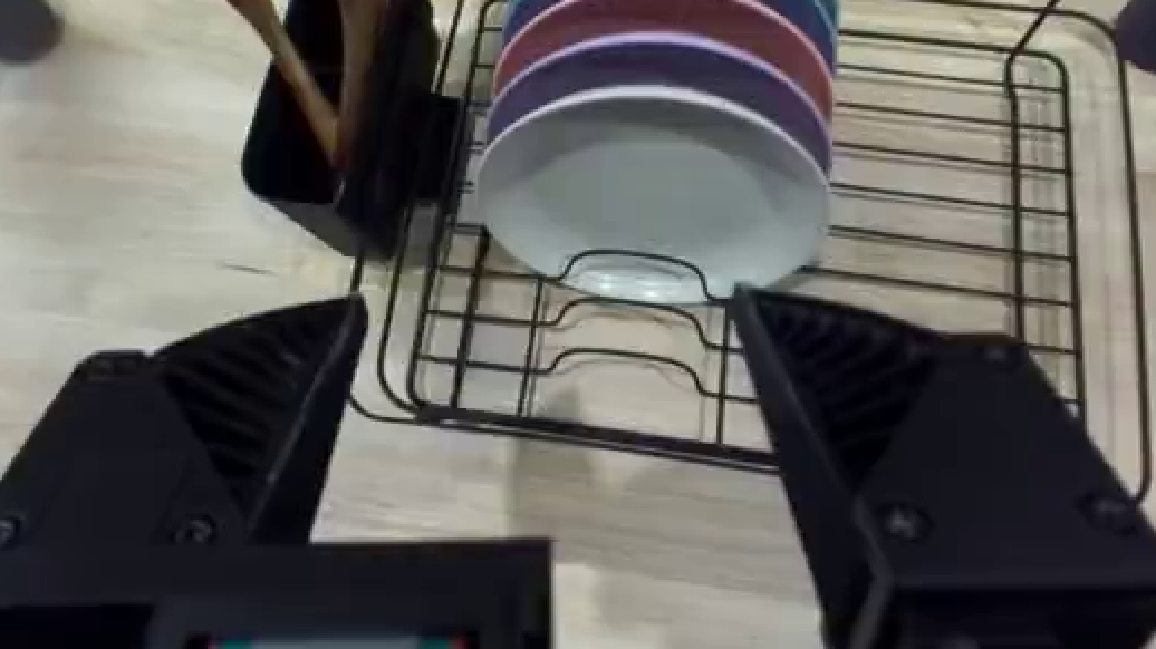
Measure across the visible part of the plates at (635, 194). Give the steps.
Actual size ≈ 17.1 cm
Edge pixels: (478, 194), (829, 194)
Size in the image = 829 - 478 = 351 px
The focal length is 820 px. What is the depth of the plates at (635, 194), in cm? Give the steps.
Distance = focal length * actual size / size in the image = 820 * 17.1 / 351 = 39.9 cm
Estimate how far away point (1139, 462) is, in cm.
44.6
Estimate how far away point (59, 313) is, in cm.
50.4
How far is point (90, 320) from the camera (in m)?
0.50
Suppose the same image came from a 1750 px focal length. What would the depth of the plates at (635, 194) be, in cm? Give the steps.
Distance = focal length * actual size / size in the image = 1750 * 17.1 / 351 = 85.3 cm
